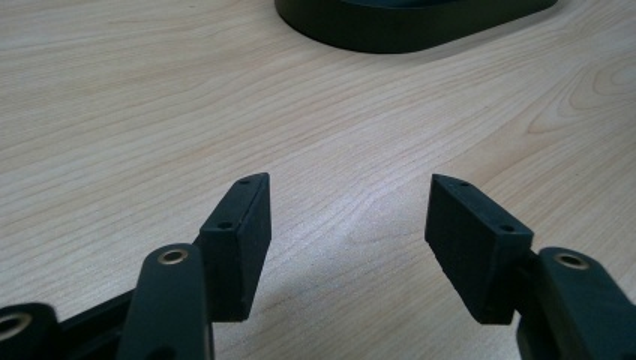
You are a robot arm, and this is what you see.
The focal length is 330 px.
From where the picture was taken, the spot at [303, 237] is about 0.133 metres away.
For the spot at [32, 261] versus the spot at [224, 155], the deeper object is the spot at [224, 155].
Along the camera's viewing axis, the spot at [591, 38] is 0.259 metres out.
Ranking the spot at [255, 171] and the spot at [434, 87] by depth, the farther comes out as the spot at [434, 87].
